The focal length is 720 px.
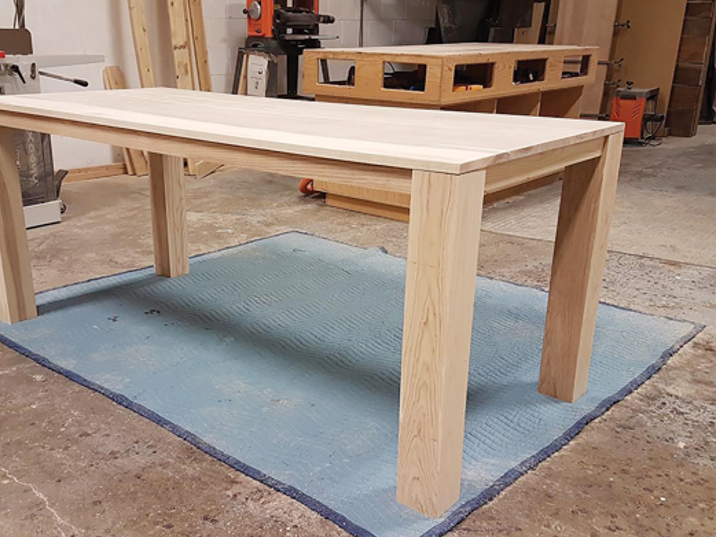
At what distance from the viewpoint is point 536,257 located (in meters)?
3.06

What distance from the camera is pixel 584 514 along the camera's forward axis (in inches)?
55.8

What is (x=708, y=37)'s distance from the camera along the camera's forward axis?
19.8 ft

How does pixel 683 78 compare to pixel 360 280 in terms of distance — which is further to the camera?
pixel 683 78

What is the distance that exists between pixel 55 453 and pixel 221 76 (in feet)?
12.8

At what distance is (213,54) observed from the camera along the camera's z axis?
4.92 metres

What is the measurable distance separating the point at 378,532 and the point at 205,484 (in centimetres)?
38

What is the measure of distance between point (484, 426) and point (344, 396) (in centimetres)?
36

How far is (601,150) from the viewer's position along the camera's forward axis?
5.26ft

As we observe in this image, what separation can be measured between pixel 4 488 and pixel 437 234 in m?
1.02

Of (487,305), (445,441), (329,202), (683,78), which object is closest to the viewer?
(445,441)

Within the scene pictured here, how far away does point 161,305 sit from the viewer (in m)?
2.41

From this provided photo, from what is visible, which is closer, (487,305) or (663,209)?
(487,305)

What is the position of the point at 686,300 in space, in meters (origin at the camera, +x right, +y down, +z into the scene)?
(1.16, 0.11, 2.60)

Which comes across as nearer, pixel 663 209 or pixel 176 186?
pixel 176 186

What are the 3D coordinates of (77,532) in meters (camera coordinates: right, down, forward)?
(-0.52, 0.49, 1.30)

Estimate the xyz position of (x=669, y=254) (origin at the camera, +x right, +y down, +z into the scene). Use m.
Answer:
(1.33, -0.06, 3.14)

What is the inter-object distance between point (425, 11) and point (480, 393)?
223 inches

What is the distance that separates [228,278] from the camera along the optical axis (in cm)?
269

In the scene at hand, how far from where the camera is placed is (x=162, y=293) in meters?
2.53

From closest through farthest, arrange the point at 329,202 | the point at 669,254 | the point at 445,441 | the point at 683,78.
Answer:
the point at 445,441, the point at 669,254, the point at 329,202, the point at 683,78

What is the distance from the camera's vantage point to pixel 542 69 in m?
4.03

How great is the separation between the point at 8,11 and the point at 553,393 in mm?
3529
